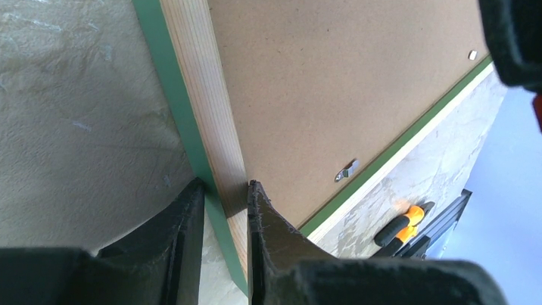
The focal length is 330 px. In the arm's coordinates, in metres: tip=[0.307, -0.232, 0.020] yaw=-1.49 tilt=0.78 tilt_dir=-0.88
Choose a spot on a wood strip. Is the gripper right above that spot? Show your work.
Wood strip: at (225, 200)
Where the gripper would land: (225, 186)
Error right in the image ≈ 0.001 m
Error up in the image ≈ -0.008 m
Image right, in the arm's axes = (cos(yaw), sin(yaw)) = (cos(-1.49), sin(-1.49)) = (0.081, -0.997)
Image up, in the arm's axes = (-sin(yaw), cos(yaw)) = (0.997, 0.081)
Move = error right × image right + error up × image up = 0.001 × (0.081, -0.997) + (-0.008) × (0.997, 0.081) = (-0.008, -0.002) m
Target = tip + move = (0.307, -0.232) + (-0.008, -0.002) = (0.299, -0.234) m
Length of the move = √((-0.008)² + (-0.002)²) = 0.008 m
Lined up (within 0.02 m)? 0.008 < 0.02, so yes
